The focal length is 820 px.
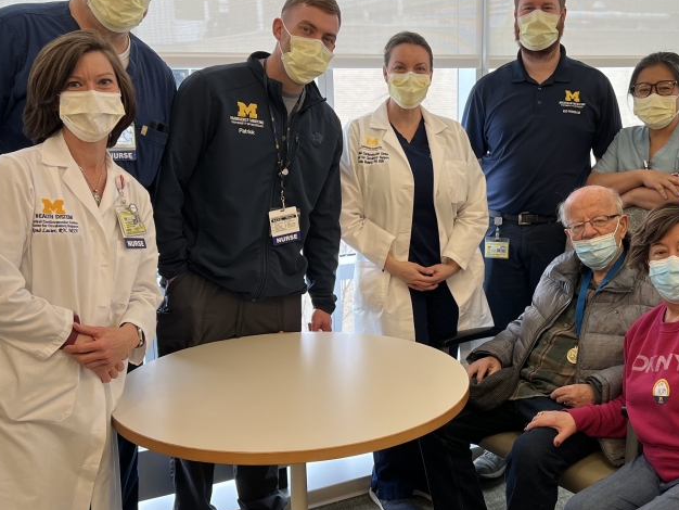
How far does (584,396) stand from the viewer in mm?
2337

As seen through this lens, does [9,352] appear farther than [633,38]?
No

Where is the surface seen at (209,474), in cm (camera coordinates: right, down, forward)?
(-44, 75, 283)

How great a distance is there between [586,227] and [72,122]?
1386 mm

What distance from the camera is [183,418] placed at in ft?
6.41

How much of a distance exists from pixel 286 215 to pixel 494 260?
949mm

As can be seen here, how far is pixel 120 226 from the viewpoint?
6.86 feet

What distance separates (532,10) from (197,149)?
1333 millimetres

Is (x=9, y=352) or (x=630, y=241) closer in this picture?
(x=9, y=352)

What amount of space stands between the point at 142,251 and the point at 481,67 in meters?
2.07

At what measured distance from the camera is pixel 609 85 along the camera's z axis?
3078 mm

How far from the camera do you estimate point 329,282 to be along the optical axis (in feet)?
9.40

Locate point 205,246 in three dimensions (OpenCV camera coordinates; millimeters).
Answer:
(-407, -23, 2600)

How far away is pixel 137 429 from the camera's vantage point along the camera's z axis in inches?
74.8

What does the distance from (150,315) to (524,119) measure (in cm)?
162

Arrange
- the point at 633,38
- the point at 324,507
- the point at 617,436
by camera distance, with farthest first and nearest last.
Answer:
the point at 633,38, the point at 324,507, the point at 617,436

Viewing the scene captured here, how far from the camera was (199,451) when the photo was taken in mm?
1772

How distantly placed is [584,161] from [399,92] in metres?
0.78

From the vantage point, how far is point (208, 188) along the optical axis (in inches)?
101

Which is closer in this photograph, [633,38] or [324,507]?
[324,507]

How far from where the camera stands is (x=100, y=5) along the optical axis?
2334mm

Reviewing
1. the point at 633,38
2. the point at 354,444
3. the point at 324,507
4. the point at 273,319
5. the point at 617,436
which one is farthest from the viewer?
the point at 633,38

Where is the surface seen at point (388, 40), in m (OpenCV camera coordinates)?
(0.19, -0.79, 3.07)
